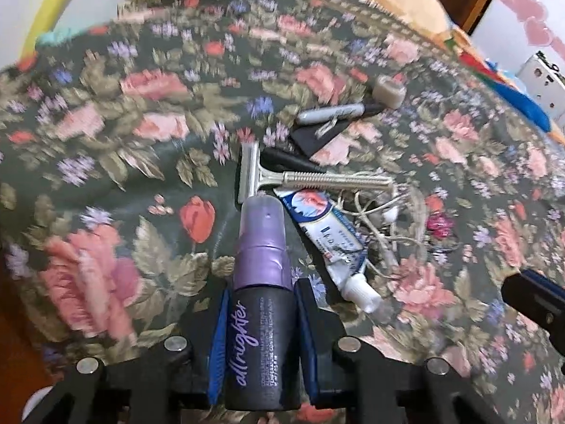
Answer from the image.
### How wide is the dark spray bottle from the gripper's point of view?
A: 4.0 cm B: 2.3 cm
B

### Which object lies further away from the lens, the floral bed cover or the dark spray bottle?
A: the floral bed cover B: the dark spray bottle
A

